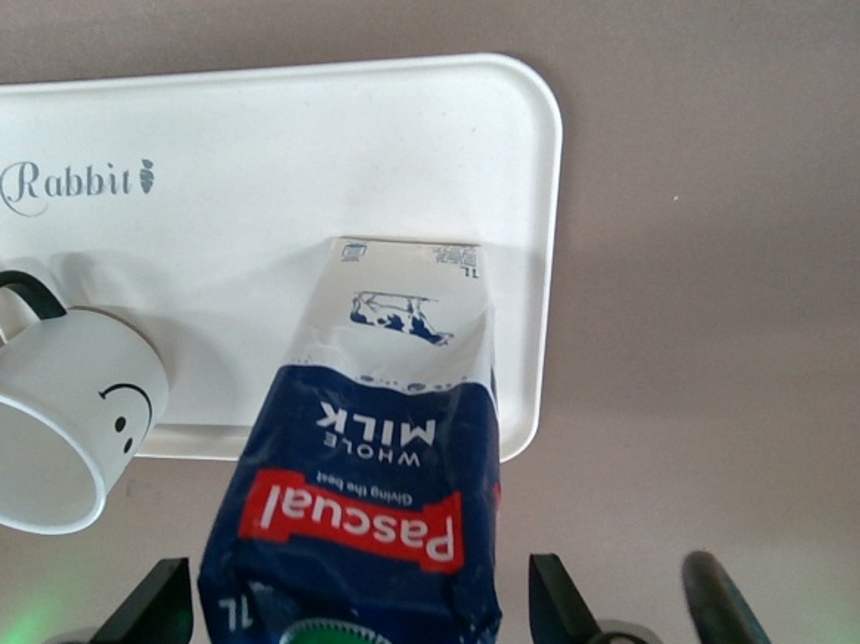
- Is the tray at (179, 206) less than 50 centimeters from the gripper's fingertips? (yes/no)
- Yes.
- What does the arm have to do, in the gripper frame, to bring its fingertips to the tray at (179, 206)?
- Move 9.7 centimeters to the left, 12.0 centimeters up and 13.6 centimeters forward.
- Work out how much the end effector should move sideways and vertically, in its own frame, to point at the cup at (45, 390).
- The alignment correction needed for the cup at (45, 390) in the gripper's own frame is 15.0 centimeters to the left and 3.3 centimeters up.
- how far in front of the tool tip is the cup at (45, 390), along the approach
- The cup at (45, 390): 10.3 centimeters.
